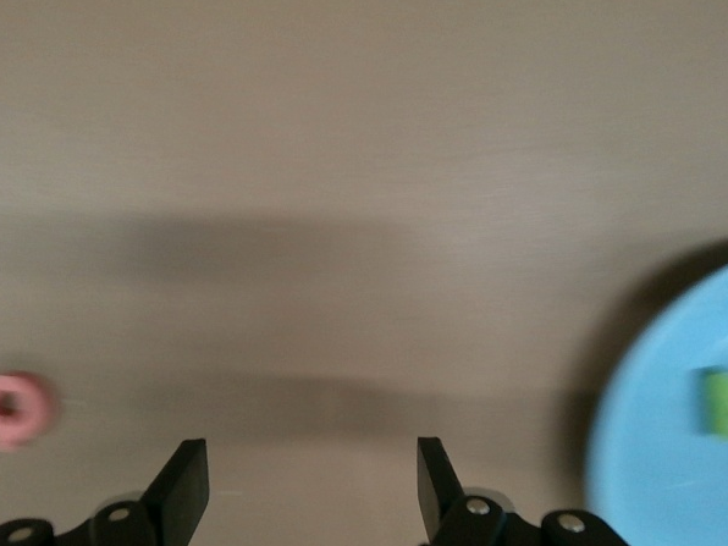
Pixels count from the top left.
Q1. to point at the blue plate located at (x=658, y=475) how must the gripper move in left right and up down
Answer in meters.
A1. Right 0.156 m, down 0.034 m.

Q2. Along the line the hand is pointing, how far ahead of the fingertips does the blue plate lie? Answer in meters.
A2. 0.045 m.

